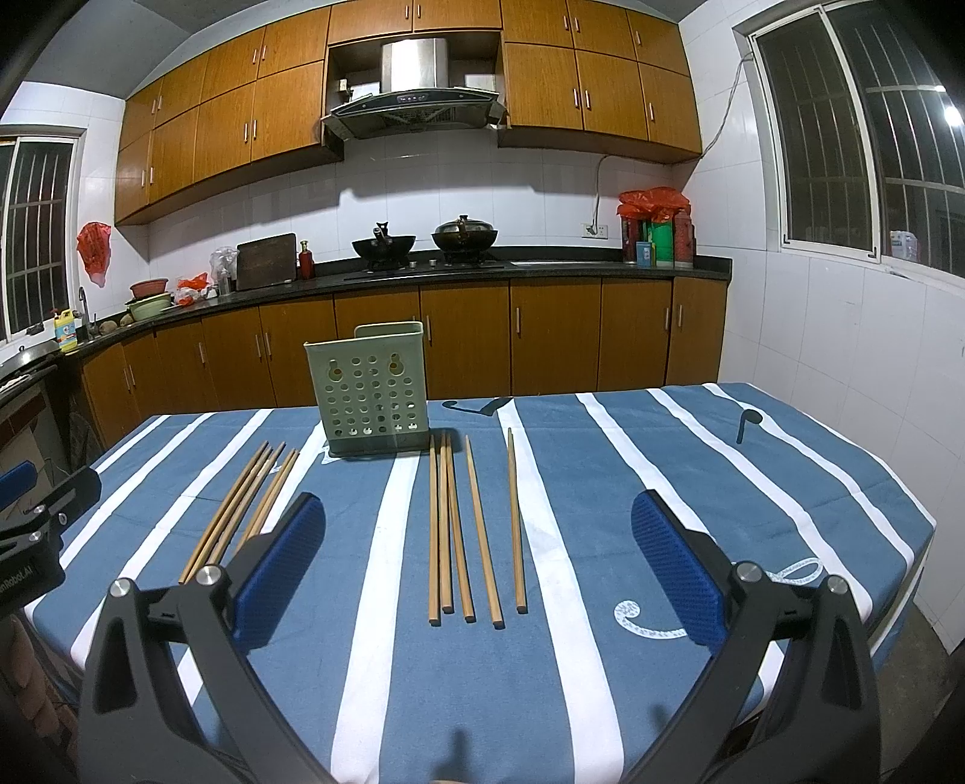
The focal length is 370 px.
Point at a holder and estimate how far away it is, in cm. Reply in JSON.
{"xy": [374, 392], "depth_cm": 40.9}
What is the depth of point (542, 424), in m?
0.50
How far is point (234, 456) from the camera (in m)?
0.42
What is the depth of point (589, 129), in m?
1.46
